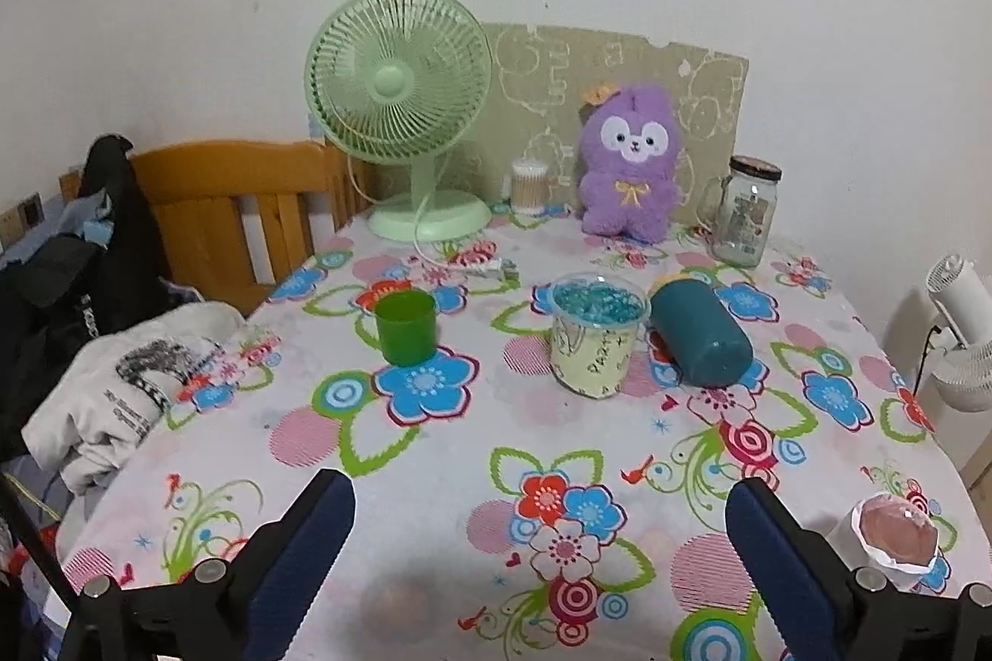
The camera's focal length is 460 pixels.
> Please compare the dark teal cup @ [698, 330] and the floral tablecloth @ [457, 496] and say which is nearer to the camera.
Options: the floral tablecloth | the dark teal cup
the floral tablecloth
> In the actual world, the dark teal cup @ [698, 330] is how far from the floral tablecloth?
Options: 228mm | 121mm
228mm
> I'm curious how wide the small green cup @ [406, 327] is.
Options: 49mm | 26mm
49mm
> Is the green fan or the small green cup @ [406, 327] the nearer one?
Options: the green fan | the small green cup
the small green cup
